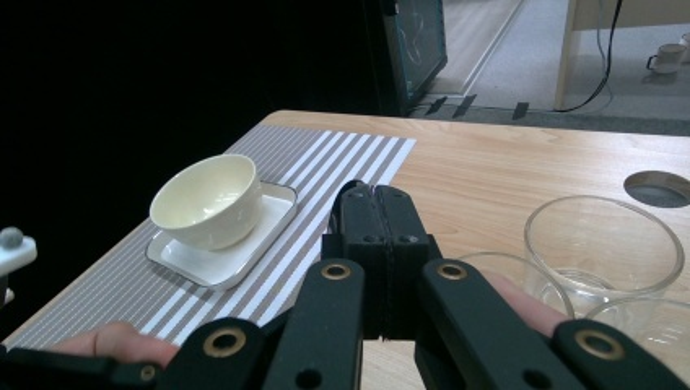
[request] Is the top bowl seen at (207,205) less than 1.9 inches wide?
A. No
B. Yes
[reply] A.
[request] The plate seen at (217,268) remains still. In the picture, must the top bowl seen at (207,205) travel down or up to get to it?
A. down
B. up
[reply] A.
